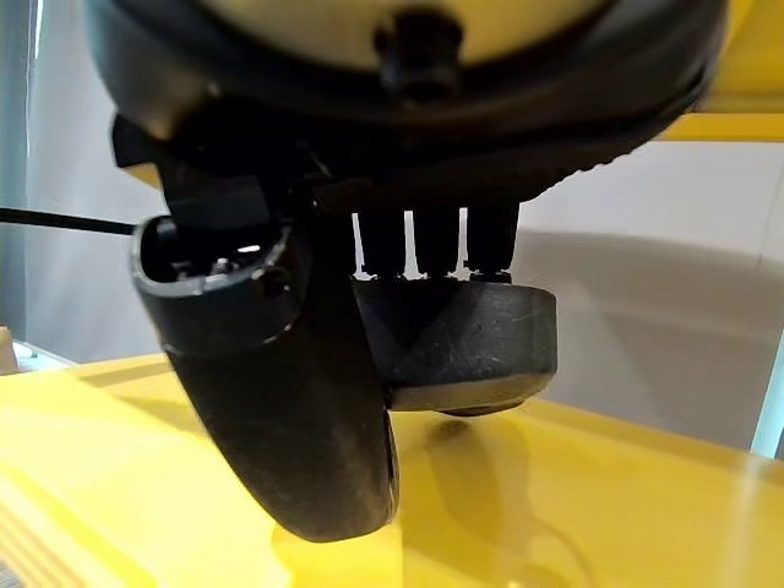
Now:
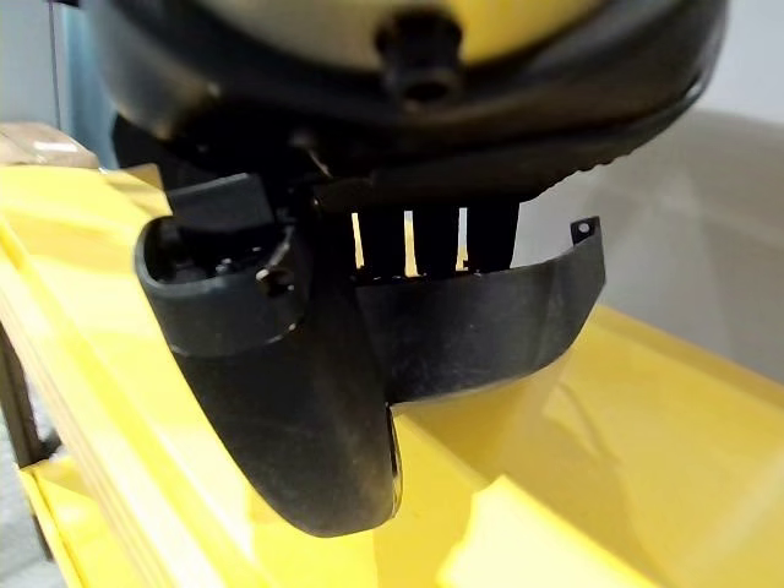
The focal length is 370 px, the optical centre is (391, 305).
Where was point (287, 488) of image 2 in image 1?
on the gripper
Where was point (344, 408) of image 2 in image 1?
on the gripper
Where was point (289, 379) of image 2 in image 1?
on the gripper
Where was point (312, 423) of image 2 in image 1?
on the gripper
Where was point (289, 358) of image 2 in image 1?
on the gripper
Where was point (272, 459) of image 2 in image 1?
on the gripper
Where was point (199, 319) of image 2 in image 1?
on the gripper
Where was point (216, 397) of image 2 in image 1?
on the gripper
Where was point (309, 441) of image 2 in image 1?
on the gripper
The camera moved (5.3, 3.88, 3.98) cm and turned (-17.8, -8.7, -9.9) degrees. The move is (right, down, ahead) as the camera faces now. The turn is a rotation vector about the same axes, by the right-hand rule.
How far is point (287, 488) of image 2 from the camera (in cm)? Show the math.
In image 1: it moves with the camera, so can't triangulate
Estimated depth: about 7.2 cm
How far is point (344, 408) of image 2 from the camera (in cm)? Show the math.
In image 1: it moves with the camera, so can't triangulate
Estimated depth: about 7.1 cm
